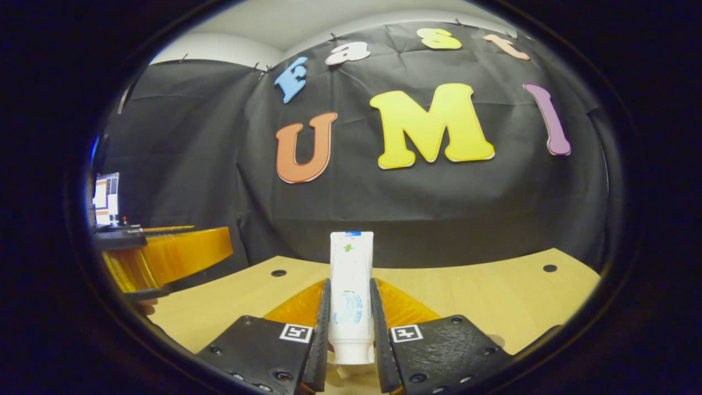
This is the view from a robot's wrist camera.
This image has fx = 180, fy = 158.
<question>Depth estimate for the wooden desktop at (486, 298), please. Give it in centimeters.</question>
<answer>Around 25.1 cm</answer>
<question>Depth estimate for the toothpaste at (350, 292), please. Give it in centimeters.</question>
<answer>Around 11.1 cm</answer>
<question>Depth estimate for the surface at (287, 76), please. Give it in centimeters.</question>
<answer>Around 85.6 cm</answer>
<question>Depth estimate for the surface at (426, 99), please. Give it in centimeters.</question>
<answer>Around 49.2 cm</answer>
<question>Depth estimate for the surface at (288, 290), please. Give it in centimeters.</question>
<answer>Around 41.0 cm</answer>
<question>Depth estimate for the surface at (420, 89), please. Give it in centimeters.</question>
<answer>Around 50.0 cm</answer>
